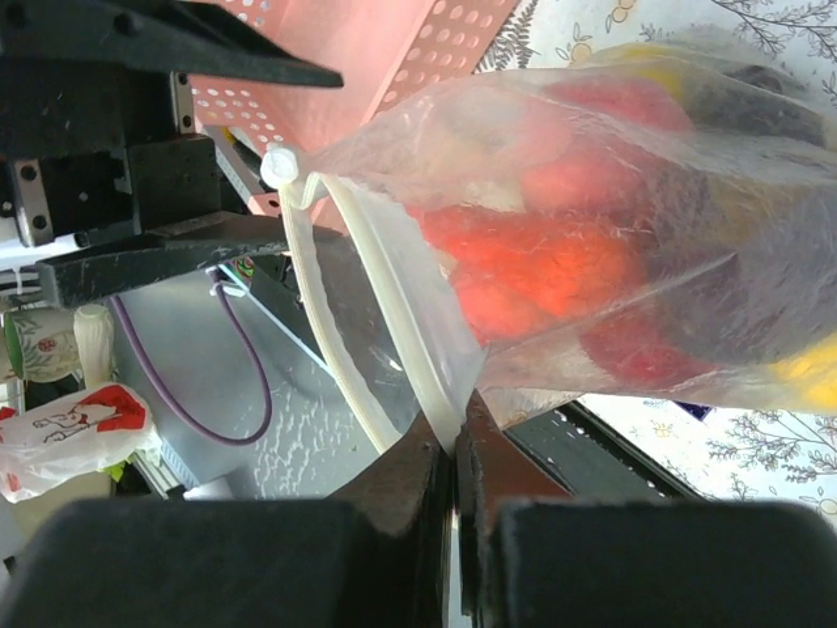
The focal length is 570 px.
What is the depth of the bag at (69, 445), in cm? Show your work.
Physical size ≈ 10.5 cm
Edges: (53, 402), (80, 474)
Size in pixels = sqrt((80 - 53)^2 + (474 - 402)^2) = 77 px
Depth = focal length * physical size / size in pixels = 570 * 10.5 / 77 = 77.7 cm
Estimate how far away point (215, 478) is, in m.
0.754
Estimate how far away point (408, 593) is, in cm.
5.7
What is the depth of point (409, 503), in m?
0.074
